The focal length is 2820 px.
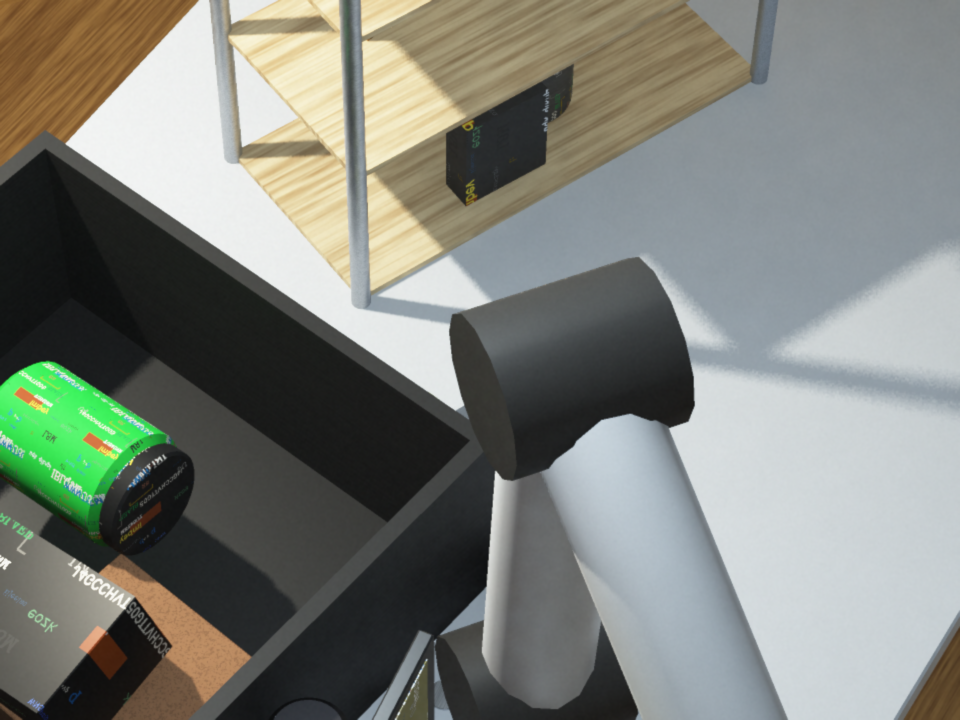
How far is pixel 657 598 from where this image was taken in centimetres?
134.8

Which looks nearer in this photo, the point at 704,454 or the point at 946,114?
the point at 704,454

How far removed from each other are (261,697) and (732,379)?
487mm

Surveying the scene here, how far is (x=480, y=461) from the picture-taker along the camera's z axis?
5.861ft

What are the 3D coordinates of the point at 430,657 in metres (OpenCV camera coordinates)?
(-0.024, 0.142, 1.349)

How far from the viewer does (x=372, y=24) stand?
6.070ft

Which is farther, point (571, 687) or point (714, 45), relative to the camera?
point (714, 45)

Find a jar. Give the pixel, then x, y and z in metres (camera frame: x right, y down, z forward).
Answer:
[91,460], at (-0.250, 0.065, 1.819)

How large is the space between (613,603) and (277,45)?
2.545 ft

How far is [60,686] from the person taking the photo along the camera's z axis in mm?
1712

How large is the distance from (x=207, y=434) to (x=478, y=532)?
9.57 inches

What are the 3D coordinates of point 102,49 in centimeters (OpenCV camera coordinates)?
(-41.5, -34.1, 310.5)

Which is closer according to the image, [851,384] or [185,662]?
[185,662]

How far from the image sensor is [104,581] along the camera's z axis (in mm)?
1748

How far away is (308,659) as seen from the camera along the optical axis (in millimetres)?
1734

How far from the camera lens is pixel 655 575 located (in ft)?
4.419

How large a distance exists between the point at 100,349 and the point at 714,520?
45.8 cm

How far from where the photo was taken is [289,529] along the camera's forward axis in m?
1.944
